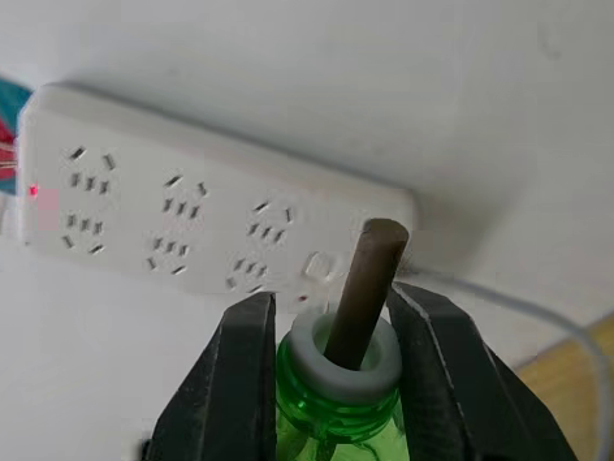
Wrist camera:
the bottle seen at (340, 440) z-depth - 0.085 m.
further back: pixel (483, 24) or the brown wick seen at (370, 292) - Pixel (483, 24).
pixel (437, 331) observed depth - 0.079 m.
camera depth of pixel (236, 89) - 0.232 m.
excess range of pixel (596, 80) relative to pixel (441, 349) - 0.146 m.
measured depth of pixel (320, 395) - 0.082 m.
